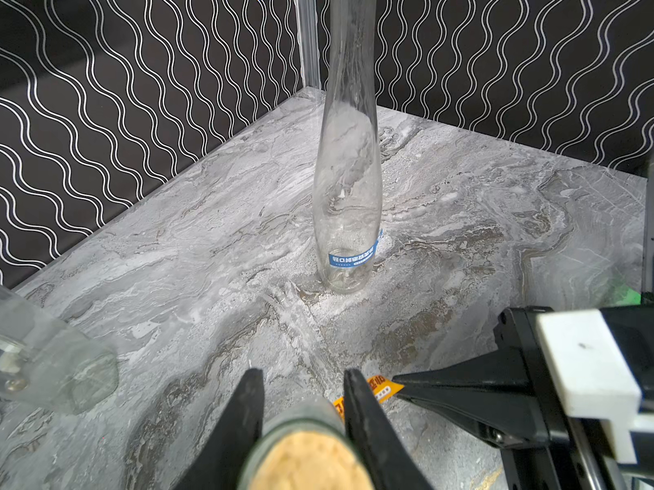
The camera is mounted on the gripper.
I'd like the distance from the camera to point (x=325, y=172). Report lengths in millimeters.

Depth: 244 millimeters.

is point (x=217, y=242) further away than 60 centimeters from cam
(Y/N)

N

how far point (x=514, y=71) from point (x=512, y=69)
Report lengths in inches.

Estimated: 0.2 inches.

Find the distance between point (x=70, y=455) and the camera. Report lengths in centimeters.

Close to 27.7 centimeters.

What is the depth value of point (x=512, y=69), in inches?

Roughly 20.6 inches.

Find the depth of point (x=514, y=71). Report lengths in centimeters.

Depth: 52.3 centimeters.

